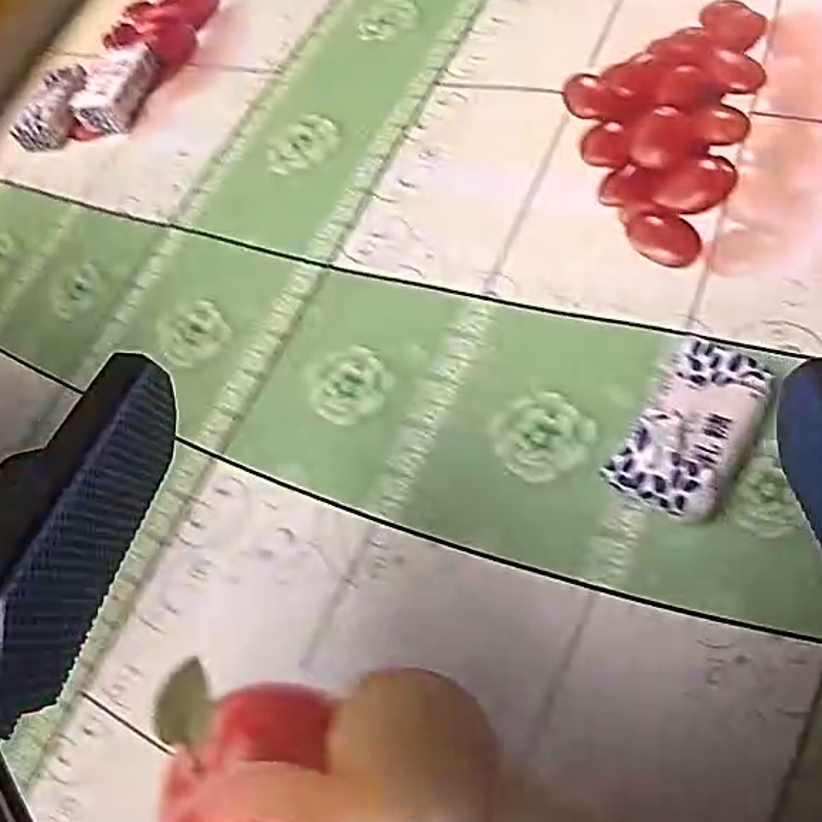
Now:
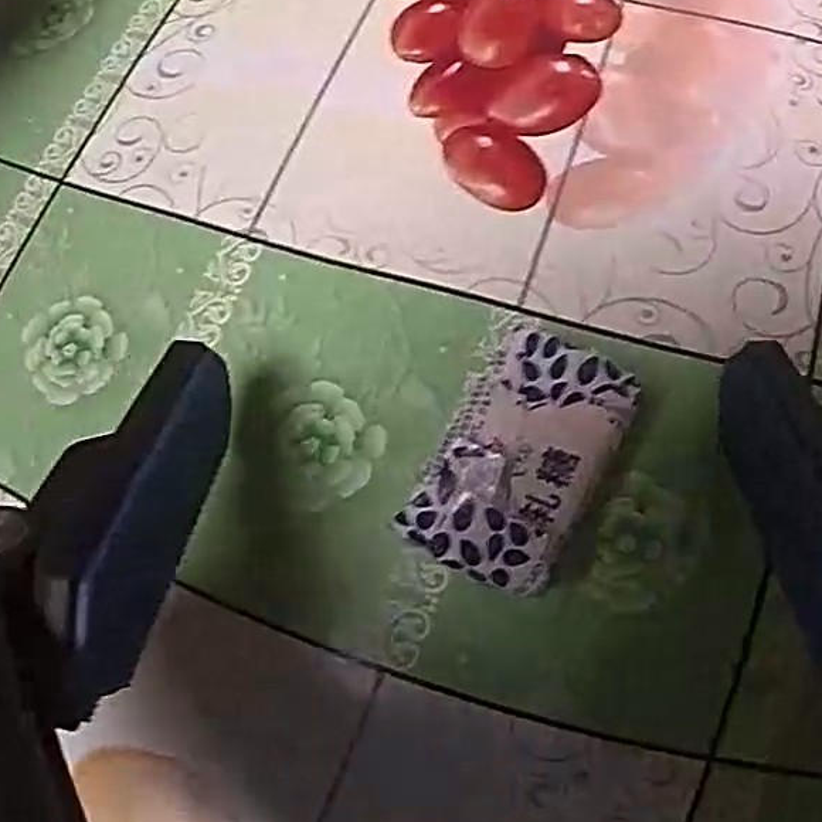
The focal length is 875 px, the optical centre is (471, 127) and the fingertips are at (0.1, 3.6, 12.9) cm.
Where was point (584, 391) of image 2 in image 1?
[734, 377]
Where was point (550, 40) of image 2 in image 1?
[699, 146]
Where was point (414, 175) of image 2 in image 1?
[605, 247]
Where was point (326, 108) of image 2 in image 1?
[535, 204]
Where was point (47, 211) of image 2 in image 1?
[318, 288]
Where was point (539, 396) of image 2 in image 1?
[703, 380]
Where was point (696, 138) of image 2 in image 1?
[808, 210]
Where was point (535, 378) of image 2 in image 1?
[700, 369]
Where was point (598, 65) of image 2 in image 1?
[735, 162]
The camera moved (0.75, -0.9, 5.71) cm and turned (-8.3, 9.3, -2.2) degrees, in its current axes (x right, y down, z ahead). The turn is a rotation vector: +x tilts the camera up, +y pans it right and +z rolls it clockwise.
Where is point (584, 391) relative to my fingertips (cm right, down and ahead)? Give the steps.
In image 1: (734, 377)
Lens distortion: noticeable, but triangulation still works here
Without the rotation = (734, 377) rotated by (8.3, -9.3, 2.2) degrees = (573, 245)
Parallax in y = 245 - 391 = -146 px
Pixels from centre = 245 - 127 = 118 px
Depth = (focal length * move down - pixels from centre * move ahead) / parallax = (875 * (-0.9) - 118 * 5.71) / (-146) = (-787.5 - 673.78) / (-146) = -1461.28 / (-146) = 10.0 cm
Right of the camera = (x - centre x) * depth / focal length = (584 - 471) * 10.0 / 875 = 1.3 cm
Down from the camera = (y - centre y) * depth / focal length = (391 - 127) * 10.0 / 875 = 3.0 cm
Offset = (right, down, depth) - fingertips = (1.3, 3.0, 10.0) - (0.1, 3.6, 12.9) = (1.2, -0.6, -2.9) cm
Between the fingers? maybe
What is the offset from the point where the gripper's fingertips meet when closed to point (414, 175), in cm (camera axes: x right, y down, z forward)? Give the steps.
In image 1: (605, 247)
Lens distortion: small
Without the rotation = (605, 247) rotated by (8.3, -9.3, 2.2) degrees = (459, 121)
Parallax in y = 121 - 175 = -54 px
Pixels from centre = 121 - 127 = -6 px
Depth = (focal length * move down - pixels from centre * move ahead) / parallax = (875 * (-0.9) - (-6) * 5.71) / (-54) = (-787.5 - (-34.26)) / (-54) = -753.24 / (-54) = 13.9 cm
Right of the camera = (x - centre x) * depth / focal length = (414 - 471) * 13.9 / 875 = -0.9 cm
Down from the camera = (y - centre y) * depth / focal length = (175 - 127) * 13.9 / 875 = 0.8 cm
Offset = (right, down, depth) - fingertips = (-0.9, 0.8, 13.9) - (0.1, 3.6, 12.9) = (-1.0, -2.8, 1.0) cm
Between the fingers? no
